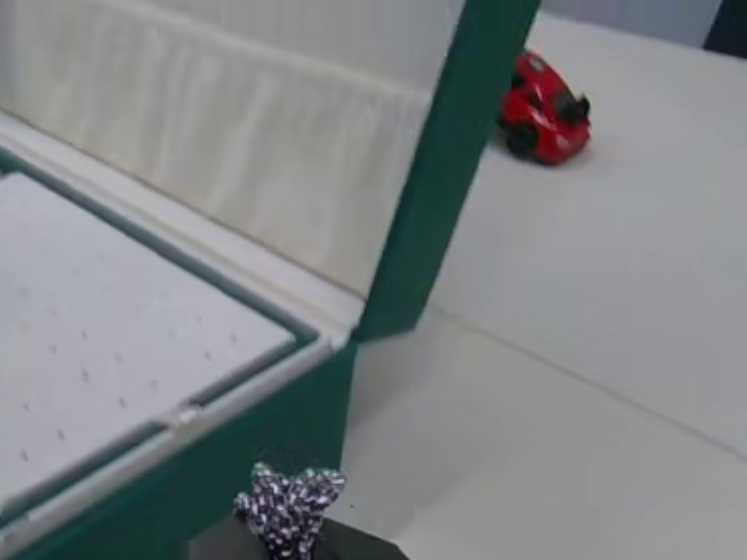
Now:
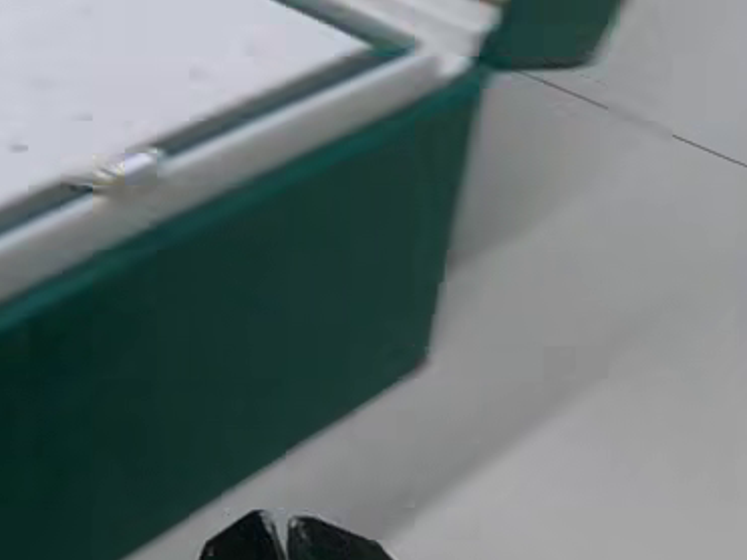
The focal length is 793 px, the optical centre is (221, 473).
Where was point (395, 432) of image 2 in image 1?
hidden
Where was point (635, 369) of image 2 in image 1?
[462, 488]
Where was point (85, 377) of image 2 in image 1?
[162, 521]
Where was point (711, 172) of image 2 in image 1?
[508, 354]
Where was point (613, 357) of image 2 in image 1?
[449, 481]
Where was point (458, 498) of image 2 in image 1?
out of view
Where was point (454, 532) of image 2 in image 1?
out of view
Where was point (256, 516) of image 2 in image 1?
on the gripper
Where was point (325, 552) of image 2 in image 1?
on the gripper
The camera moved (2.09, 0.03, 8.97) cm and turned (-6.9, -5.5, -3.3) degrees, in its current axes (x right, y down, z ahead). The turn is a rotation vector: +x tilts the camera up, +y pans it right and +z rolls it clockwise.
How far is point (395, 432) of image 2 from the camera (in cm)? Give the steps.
Match in image 1: hidden, so can't triangulate
Estimated depth ≈ 14.2 cm
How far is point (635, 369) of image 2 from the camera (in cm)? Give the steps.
Match in image 1: (462, 488)
Lens distortion: small
Without the rotation = (462, 488) rotated by (6.9, 5.5, 3.3) degrees = (551, 408)
Shift in x = 551 - 635 = -84 px
Pixels from centre = 551 - 221 = 330 px
Depth = (focal length * move right - pixels from centre * move ahead) / shift = (793 * 2.09 - 330 * 8.97) / (-84) = (1657.37 - 2960.1) / (-84) = -1302.73 / (-84) = 15.5 cm
